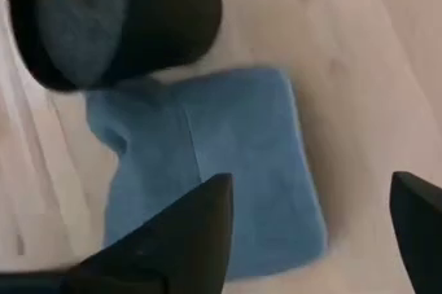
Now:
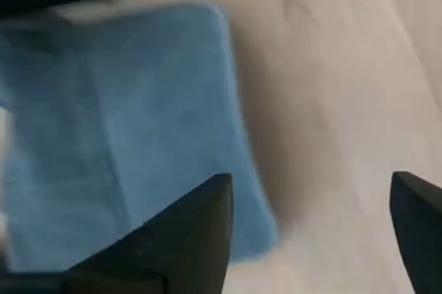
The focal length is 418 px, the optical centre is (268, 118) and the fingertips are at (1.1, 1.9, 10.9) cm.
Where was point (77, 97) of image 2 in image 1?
[176, 133]
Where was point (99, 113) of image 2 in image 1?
[192, 146]
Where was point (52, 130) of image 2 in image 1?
[157, 159]
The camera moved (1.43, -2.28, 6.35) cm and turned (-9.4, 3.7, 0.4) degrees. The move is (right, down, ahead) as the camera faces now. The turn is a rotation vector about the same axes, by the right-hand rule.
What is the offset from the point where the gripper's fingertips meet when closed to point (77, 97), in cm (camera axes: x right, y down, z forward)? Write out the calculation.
Match in image 1: (176, 133)
Lens distortion: small
Without the rotation = (176, 133) rotated by (9.4, -3.7, -0.4) degrees = (146, 65)
Disparity in x = 146 - 77 = 69 px
Pixels from centre = 146 - 268 = -122 px
Depth = (focal length * move right - pixels from centre * move ahead) / disparity = (418 * 1.43 - (-122) * 6.35) / 69 = (597.74 - (-774.7)) / 69 = 1372.44 / 69 = 19.9 cm
Right of the camera = (x - centre x) * depth / focal length = (77 - 268) * 19.9 / 418 = -9.1 cm
Down from the camera = (y - centre y) * depth / focal length = (97 - 118) * 19.9 / 418 = -1.0 cm
Offset = (right, down, depth) - fingertips = (-9.1, -1.0, 19.9) - (1.1, 1.9, 10.9) = (-10.2, -2.9, 9.0) cm
Between the fingers? no
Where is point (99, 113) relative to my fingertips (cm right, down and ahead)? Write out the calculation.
Match in image 1: (192, 146)
Lens distortion: small
Without the rotation = (192, 146) rotated by (9.4, -3.7, -0.4) degrees = (163, 78)
Disparity in x = 163 - 99 = 64 px
Pixels from centre = 163 - 268 = -105 px
Depth = (focal length * move right - pixels from centre * move ahead) / disparity = (418 * 1.43 - (-105) * 6.35) / 64 = (597.74 - (-666.75)) / 64 = 1264.49 / 64 = 19.8 cm
Right of the camera = (x - centre x) * depth / focal length = (99 - 268) * 19.8 / 418 = -8.0 cm
Down from the camera = (y - centre y) * depth / focal length = (113 - 118) * 19.8 / 418 = -0.2 cm
Offset = (right, down, depth) - fingertips = (-8.0, -0.2, 19.8) - (1.1, 1.9, 10.9) = (-9.1, -2.1, 8.9) cm
Between the fingers? no
